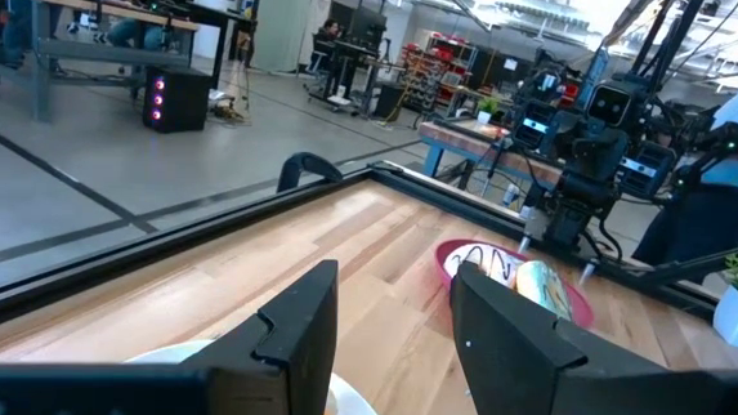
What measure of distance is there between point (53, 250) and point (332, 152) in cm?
304.6

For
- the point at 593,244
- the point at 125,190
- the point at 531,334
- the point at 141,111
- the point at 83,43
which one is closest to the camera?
the point at 531,334

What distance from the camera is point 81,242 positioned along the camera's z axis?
6.422 feet

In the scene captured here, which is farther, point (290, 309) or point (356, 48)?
point (356, 48)

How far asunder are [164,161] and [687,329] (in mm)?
3284

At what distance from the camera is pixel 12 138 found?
9.117ft

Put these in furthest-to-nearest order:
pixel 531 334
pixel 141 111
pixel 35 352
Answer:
1. pixel 141 111
2. pixel 35 352
3. pixel 531 334

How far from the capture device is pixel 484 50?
16.417 ft

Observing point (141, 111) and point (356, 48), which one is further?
point (356, 48)

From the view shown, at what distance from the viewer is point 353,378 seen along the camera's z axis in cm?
33.2

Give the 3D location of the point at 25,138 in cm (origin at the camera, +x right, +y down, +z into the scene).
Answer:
(-238.3, -47.8, 283.4)

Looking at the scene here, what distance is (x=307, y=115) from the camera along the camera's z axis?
540.9 cm

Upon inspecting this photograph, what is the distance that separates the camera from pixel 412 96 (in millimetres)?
5641

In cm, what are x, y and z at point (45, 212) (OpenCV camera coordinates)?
(-166.8, 2.3, 210.9)

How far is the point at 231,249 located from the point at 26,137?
3334 millimetres

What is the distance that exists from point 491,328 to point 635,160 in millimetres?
539

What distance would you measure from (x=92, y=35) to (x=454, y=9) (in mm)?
4072

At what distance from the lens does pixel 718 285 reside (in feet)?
2.23

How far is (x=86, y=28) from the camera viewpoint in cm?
357.1

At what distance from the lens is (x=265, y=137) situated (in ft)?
14.69

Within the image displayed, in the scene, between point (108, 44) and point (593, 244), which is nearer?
point (593, 244)

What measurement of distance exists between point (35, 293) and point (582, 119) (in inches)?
24.44

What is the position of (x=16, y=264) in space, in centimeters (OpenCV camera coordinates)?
(-147.5, 24.0, 170.3)
